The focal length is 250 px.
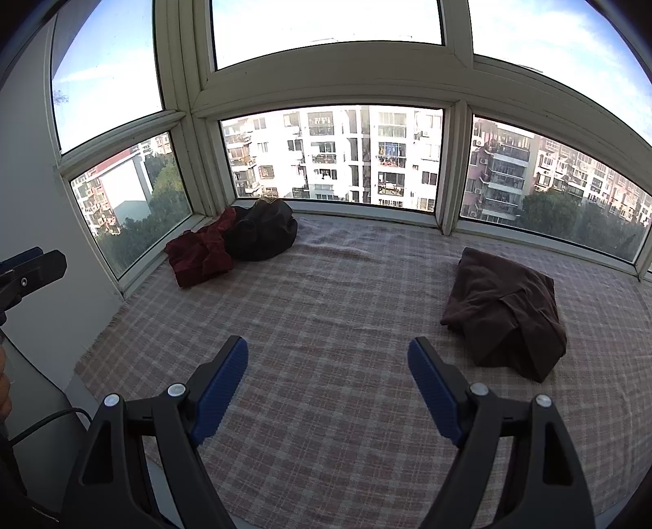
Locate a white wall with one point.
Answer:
[29, 204]

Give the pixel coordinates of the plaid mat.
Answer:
(326,309)

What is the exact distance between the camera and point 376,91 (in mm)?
417

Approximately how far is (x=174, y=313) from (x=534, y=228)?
36.30 inches

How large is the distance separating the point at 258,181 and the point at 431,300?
59.5cm

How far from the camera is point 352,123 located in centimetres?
53.2

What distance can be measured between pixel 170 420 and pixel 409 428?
0.298m

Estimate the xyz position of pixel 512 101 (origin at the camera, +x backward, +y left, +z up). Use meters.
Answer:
(-0.316, -0.374, 0.344)

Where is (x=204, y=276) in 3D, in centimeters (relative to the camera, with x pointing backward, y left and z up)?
(-50.0, 26.7, -1.1)

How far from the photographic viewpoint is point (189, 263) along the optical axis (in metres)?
0.506

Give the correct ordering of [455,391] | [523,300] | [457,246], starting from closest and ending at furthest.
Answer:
[455,391] → [523,300] → [457,246]

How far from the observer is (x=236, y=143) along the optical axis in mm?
648

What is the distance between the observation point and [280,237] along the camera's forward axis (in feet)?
1.803

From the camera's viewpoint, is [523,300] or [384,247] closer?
[523,300]

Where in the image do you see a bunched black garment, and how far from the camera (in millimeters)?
(261, 232), 534 millimeters

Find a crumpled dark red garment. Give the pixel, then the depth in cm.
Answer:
(200, 252), 52.3 cm

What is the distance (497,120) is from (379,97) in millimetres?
276

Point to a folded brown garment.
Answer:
(505, 309)

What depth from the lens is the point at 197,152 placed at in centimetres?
61.4

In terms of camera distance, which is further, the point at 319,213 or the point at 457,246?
the point at 319,213

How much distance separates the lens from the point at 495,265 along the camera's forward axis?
15.83 inches

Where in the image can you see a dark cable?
(45, 420)

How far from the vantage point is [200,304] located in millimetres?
455
